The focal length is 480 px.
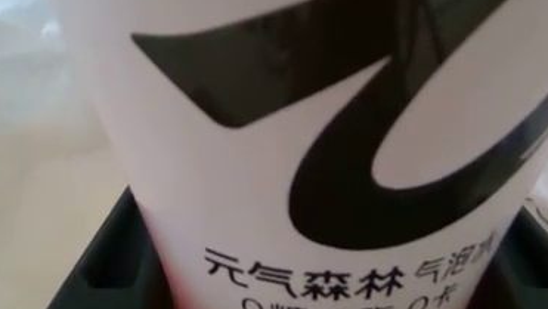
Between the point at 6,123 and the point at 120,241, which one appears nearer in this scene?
the point at 120,241

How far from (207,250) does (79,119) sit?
0.262 feet

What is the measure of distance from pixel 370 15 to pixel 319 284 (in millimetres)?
36

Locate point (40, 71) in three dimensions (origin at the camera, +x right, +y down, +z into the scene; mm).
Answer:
(-54, -19, 110)

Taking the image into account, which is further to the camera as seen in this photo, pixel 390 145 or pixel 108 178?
pixel 108 178

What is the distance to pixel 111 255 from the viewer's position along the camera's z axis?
0.087 metres

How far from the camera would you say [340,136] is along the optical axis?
0.050 meters

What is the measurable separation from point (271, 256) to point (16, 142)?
0.086 metres

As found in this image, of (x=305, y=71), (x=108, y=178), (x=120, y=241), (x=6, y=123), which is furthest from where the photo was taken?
(x=108, y=178)

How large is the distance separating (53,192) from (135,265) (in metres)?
0.060

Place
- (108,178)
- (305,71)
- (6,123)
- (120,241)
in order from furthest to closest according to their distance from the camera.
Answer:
(108,178) > (6,123) > (120,241) > (305,71)

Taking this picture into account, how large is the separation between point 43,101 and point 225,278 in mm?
76

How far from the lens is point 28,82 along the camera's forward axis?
0.110 m

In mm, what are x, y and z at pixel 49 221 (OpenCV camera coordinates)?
(-63, 19, 133)

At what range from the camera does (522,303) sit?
2.93 inches

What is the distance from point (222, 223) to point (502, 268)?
0.166 ft

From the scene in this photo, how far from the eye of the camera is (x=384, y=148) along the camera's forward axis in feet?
0.168

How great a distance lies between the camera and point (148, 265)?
0.271ft

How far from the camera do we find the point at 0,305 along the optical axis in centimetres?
12.3

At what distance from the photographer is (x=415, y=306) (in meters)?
0.069

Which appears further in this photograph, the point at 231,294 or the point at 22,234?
the point at 22,234

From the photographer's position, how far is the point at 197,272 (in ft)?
0.229

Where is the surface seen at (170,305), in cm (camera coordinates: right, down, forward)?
(-1.9, 2.8, 8.9)
